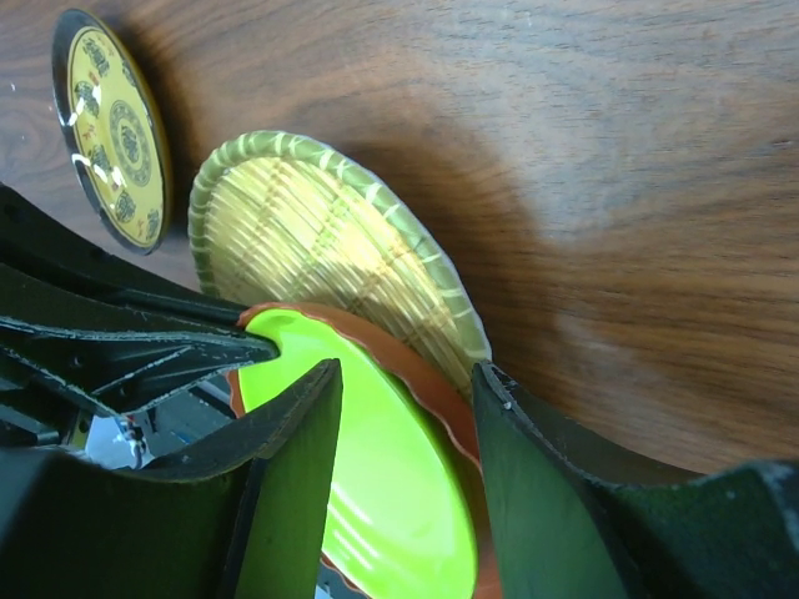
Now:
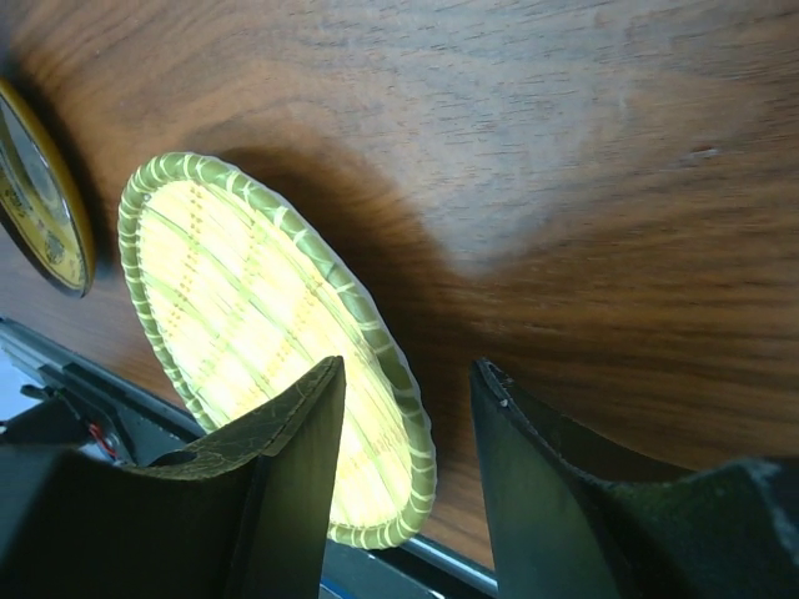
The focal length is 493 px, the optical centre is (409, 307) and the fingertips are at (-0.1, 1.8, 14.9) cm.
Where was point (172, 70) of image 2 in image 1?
[299, 49]
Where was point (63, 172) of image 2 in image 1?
[161, 134]
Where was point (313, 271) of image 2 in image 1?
[396, 242]
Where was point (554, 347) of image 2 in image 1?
[623, 311]
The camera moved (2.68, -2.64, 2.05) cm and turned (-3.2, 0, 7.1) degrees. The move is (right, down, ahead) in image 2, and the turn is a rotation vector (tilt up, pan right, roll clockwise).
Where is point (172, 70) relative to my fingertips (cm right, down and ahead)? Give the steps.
Match in image 1: (299, 49)
Lens distortion: small
With the camera's turn undone = (299, 49) rotated by (3.2, 0, -7.1) degrees = (262, 29)
Shift in x = 262 - 172 = 90 px
Pixels from centre = 262 - 409 = -147 px
Depth = (focal length × move right - pixels from centre × move ahead) / shift = (493 × 2.68 - (-147) × 2.05) / 90 = (1321.24 - (-301.35)) / 90 = 1622.59 / 90 = 18.0 cm
Right of the camera ≈ -8.8 cm
Down from the camera ≈ -8.8 cm
Offset = (right, down, depth) - fingertips = (-8.8, -8.8, 18.0) - (-0.1, 1.8, 14.9) = (-8.7, -10.6, 3.1) cm
Between the fingers? no
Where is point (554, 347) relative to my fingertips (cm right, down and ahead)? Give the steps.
Match in image 1: (623, 311)
Lens distortion: small
With the camera's turn undone = (623, 311) rotated by (3.2, 0, -7.1) degrees = (621, 257)
Shift in y = 257 - 347 = -90 px
Pixels from centre = 257 - 307 = -50 px
Depth = (focal length × move down - pixels from centre × move ahead) / shift = (493 × (-2.64) - (-50) × 2.05) / (-90) = (-1301.52 - (-102.5)) / (-90) = -1199.02 / (-90) = 13.3 cm
Right of the camera = (x - centre x) × depth / focal length = (554 - 409) × 13.3 / 493 = 3.9 cm
Down from the camera = (y - centre y) × depth / focal length = (347 - 307) × 13.3 / 493 = 1.1 cm
Offset = (right, down, depth) - fingertips = (3.9, 1.1, 13.3) - (-0.1, 1.8, 14.9) = (4.0, -0.7, -1.6) cm
Between the fingers? maybe
